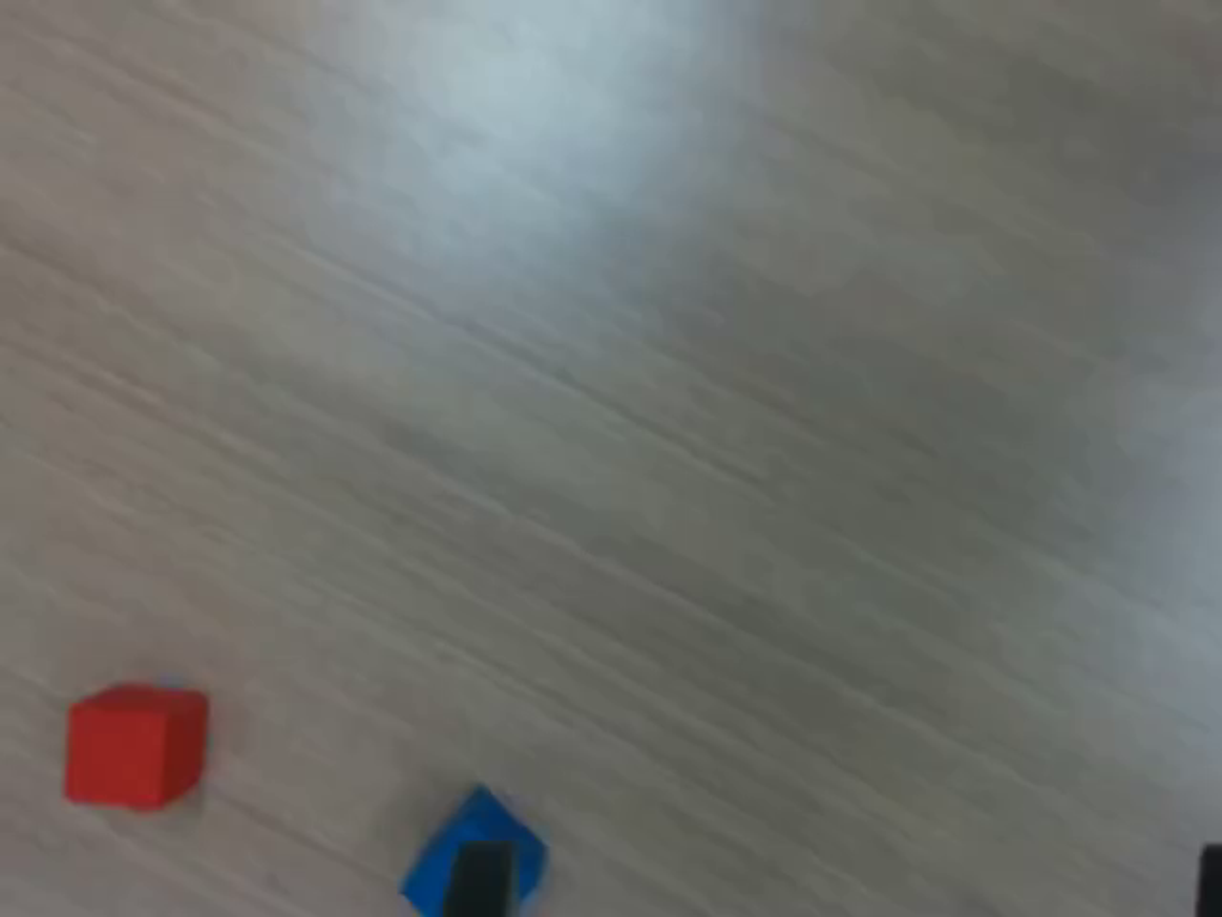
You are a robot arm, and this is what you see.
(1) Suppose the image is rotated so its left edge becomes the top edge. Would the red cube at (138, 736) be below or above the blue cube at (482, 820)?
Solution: Above
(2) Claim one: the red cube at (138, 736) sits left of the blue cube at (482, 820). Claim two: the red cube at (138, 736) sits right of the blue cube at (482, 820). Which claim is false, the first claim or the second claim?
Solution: The second claim
